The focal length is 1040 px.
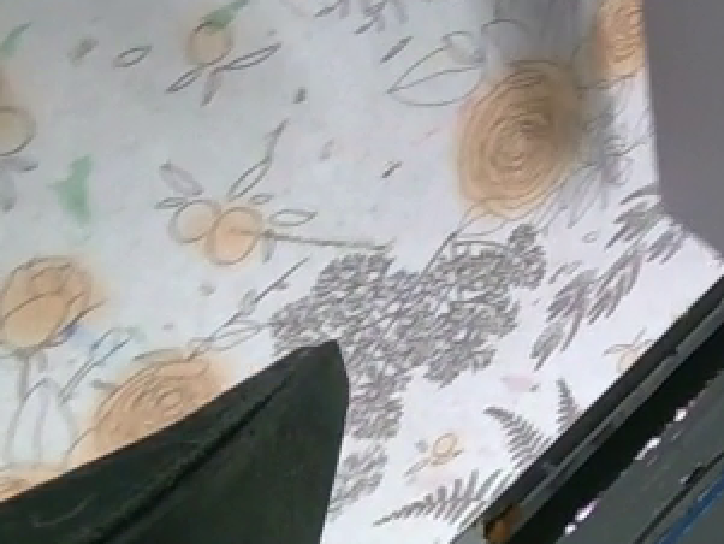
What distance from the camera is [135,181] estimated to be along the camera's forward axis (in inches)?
8.20

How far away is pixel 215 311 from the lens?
0.23 metres

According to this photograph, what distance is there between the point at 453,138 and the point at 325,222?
0.121 ft

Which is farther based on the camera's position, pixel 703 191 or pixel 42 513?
pixel 703 191

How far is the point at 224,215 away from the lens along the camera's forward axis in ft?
0.73

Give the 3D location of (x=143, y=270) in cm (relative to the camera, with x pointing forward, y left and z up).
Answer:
(21.8, 4.2, 0.0)

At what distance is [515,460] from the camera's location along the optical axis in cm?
31.8

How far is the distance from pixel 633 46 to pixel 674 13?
5.4cm

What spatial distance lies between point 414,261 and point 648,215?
3.37 inches

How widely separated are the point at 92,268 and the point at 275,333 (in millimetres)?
47

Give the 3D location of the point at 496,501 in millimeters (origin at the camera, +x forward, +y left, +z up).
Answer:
(326, -43, -72)

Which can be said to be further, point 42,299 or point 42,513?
point 42,299

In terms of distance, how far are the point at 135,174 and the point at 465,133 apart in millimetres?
79

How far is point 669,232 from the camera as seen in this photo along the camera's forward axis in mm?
311

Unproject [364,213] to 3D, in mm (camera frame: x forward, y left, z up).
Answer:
(242, -2, 14)

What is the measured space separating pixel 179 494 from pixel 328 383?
51 mm

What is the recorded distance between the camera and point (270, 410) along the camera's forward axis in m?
0.12

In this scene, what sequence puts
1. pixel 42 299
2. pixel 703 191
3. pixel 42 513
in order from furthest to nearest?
pixel 703 191, pixel 42 299, pixel 42 513

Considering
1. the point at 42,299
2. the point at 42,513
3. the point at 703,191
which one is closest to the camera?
the point at 42,513

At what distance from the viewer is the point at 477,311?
278 millimetres

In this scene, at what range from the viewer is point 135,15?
7.62 inches

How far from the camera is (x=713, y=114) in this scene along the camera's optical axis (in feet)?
0.71
